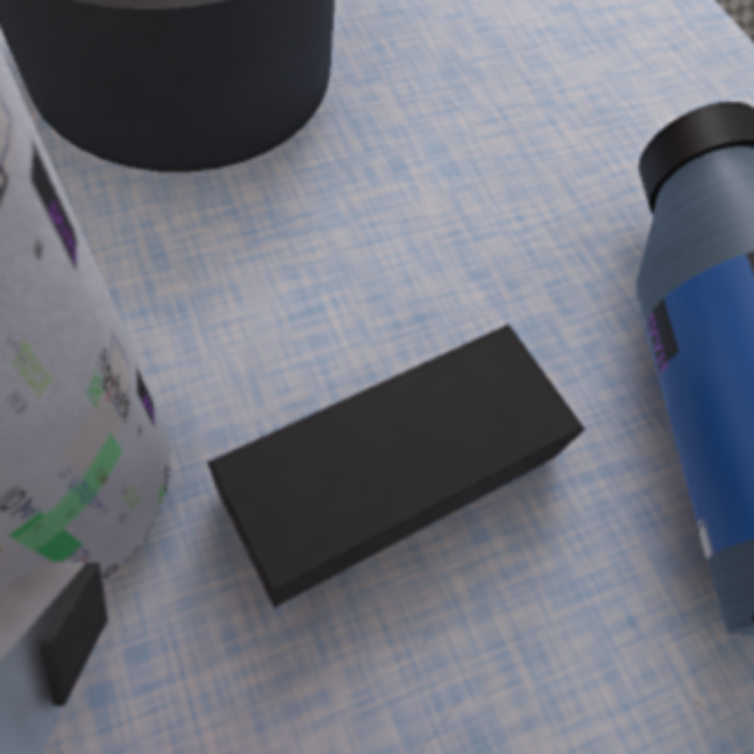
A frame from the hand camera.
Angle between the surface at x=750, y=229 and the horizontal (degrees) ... 32°
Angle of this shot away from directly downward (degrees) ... 29°
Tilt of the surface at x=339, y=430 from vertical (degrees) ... 90°
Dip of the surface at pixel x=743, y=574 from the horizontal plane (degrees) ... 85°
